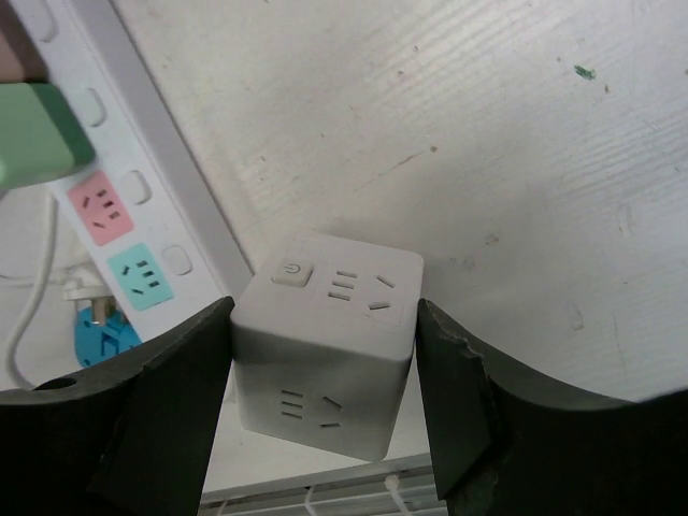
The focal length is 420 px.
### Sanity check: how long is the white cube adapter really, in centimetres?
about 7.9 centimetres

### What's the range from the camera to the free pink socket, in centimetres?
about 22.2 centimetres

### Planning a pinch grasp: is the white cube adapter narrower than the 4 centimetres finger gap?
no

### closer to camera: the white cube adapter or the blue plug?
the white cube adapter

